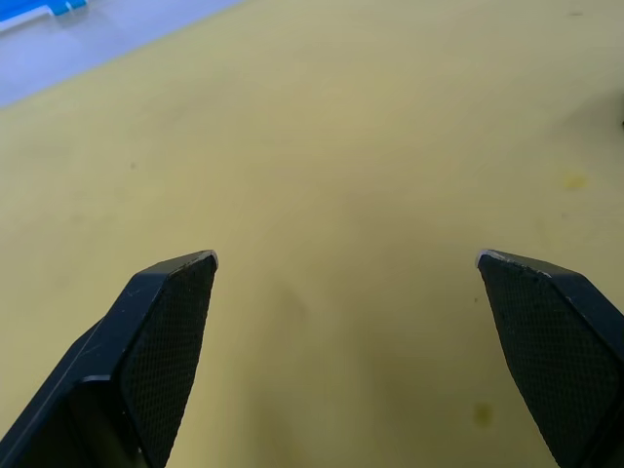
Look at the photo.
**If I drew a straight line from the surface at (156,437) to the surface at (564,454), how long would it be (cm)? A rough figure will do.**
7 centimetres

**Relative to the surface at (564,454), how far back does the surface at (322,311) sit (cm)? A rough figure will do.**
6 centimetres

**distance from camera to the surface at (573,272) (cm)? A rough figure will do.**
8 centimetres

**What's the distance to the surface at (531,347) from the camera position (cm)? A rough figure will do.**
8 centimetres

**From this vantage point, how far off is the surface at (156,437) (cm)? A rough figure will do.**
7 centimetres

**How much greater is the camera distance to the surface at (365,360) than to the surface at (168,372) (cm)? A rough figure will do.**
4 centimetres

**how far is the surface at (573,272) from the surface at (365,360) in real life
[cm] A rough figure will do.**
6 centimetres

